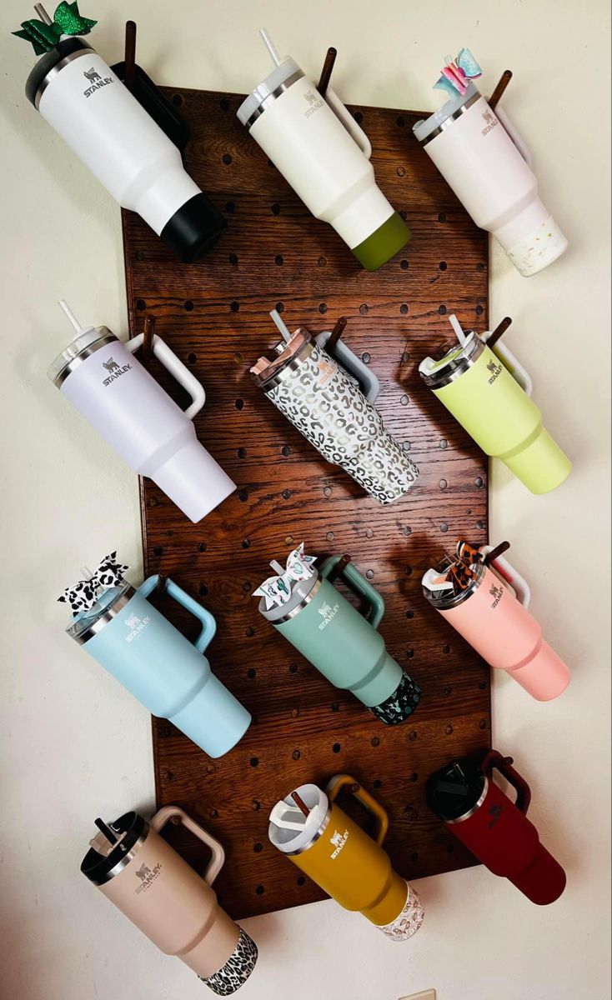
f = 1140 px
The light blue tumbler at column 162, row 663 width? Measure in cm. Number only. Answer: 13
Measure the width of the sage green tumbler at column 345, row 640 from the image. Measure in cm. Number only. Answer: 11
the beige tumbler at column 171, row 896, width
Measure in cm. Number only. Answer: 14
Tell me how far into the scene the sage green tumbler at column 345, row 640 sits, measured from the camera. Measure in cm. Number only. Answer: 145
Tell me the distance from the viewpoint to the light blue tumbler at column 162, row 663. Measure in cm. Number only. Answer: 138
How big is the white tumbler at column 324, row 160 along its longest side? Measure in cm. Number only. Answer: 32
